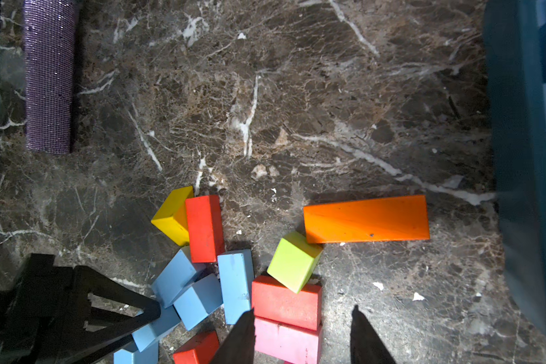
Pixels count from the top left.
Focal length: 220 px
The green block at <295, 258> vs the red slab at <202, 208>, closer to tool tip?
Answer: green block
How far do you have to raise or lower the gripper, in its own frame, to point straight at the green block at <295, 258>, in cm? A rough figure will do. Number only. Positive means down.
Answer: 3
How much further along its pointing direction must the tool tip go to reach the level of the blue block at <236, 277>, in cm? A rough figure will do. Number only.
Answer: 8
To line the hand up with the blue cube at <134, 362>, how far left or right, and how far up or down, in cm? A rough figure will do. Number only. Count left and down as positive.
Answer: 17, 16
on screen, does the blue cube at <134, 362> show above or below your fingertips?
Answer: below
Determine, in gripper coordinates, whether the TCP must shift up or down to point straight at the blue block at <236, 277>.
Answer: down
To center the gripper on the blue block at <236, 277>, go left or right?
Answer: left
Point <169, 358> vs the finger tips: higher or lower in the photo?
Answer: lower
